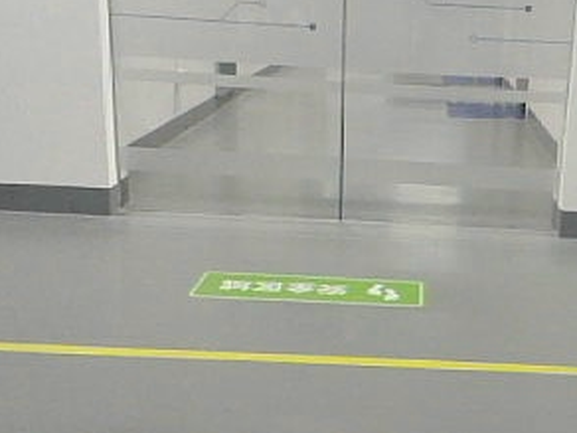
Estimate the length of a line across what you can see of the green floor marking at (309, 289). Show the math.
True size ≈ 74.3 cm
Edges: (196, 284), (423, 294)
Size in the image = √((423 - 196)² + (294 - 284)²) = 227 px
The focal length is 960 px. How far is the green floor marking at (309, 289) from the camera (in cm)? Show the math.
Distance = focal length · true size / size in the image = 960 · 74.3 / 227 = 314.2 cm
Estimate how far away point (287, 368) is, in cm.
251.2
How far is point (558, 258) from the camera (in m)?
3.65
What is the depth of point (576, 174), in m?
3.94
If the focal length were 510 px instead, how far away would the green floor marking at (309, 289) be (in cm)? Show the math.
Distance = focal length · true size / size in the image = 510 · 74.3 / 227 = 166.9 cm
